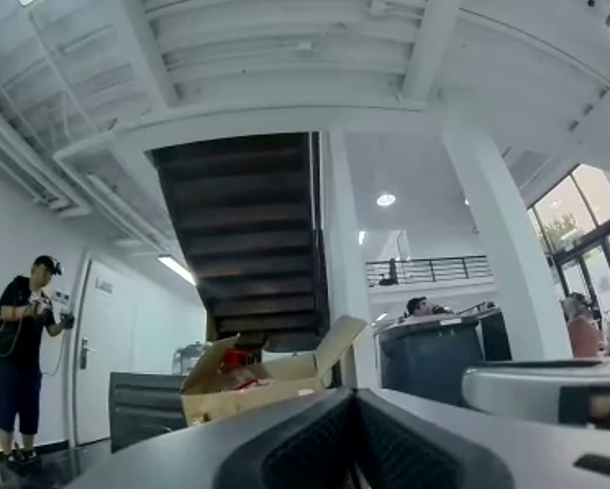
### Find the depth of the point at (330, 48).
1.4 m

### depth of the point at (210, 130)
1.7 m

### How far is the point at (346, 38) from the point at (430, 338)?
1.9 m

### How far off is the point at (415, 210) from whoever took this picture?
6.7 m

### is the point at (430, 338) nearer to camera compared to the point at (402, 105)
yep

